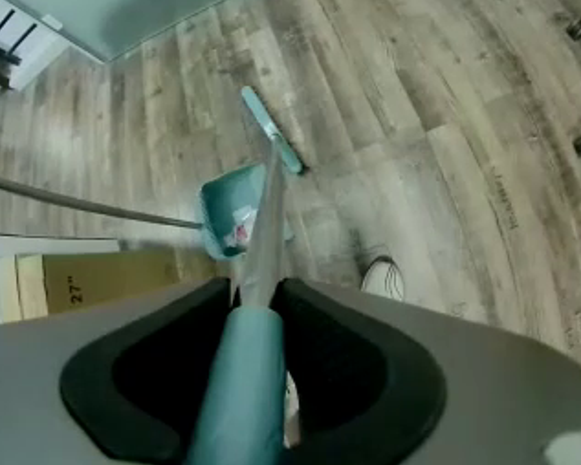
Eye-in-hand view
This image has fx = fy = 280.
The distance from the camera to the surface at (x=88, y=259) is 0.551 m.
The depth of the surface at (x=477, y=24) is 0.589 m.
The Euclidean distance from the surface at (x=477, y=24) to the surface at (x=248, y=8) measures 0.789 m.
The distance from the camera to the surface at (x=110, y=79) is 0.951 m.
